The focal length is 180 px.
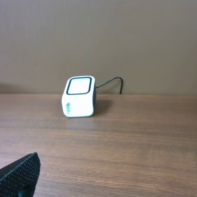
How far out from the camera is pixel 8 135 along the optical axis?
0.498 metres

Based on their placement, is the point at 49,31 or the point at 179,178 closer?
the point at 179,178

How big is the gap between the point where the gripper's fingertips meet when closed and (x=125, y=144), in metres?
0.309

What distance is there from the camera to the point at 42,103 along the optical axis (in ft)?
2.142

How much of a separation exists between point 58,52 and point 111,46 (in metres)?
0.195

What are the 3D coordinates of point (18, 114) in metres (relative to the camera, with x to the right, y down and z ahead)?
(-0.249, 0.051, 0.601)

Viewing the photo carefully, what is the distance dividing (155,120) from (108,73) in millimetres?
251

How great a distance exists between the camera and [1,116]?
0.601 metres

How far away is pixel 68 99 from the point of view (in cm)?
51.6

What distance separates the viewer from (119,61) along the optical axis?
23.41 inches

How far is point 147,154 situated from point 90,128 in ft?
0.560

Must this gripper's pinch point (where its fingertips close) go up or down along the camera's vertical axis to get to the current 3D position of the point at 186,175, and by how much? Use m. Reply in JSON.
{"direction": "down", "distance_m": 0.100}

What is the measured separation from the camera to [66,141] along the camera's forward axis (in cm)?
43.4

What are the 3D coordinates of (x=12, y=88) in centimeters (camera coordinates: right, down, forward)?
(-35.0, -4.0, 78.8)

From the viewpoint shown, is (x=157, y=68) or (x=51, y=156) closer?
(x=51, y=156)

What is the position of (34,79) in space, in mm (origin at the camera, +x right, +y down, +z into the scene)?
(-246, -74, 735)

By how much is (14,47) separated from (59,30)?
0.641ft

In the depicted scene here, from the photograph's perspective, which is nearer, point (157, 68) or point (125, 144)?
point (125, 144)

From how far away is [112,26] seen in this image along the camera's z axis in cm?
54.9

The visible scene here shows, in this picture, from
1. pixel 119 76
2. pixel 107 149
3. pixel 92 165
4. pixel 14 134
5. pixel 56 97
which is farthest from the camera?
pixel 56 97

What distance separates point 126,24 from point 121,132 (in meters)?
0.328

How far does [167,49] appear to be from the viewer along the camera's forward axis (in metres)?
0.527

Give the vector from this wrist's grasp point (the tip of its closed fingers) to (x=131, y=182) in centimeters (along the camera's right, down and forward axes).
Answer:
(4.3, 10.9, 20.4)

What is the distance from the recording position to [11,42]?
68.7 cm

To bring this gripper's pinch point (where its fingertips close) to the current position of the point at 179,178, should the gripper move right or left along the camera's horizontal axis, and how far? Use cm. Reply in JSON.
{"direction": "right", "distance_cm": 12.5}

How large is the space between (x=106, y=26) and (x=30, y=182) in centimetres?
53.7

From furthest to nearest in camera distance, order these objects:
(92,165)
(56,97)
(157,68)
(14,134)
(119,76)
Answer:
(56,97)
(119,76)
(157,68)
(14,134)
(92,165)
